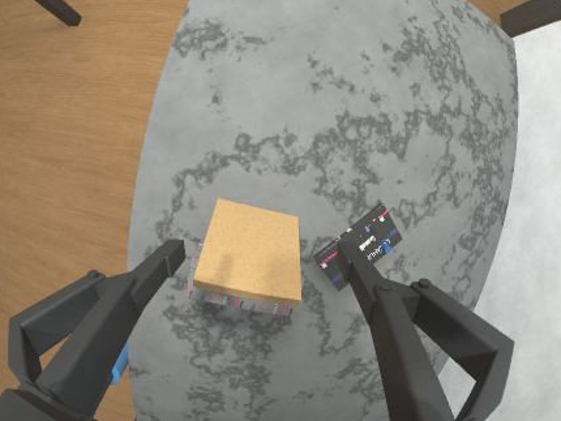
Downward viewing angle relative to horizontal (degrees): 77
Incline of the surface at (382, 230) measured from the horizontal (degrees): 0
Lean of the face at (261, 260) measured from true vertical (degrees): 32
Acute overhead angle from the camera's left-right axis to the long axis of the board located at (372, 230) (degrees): 36
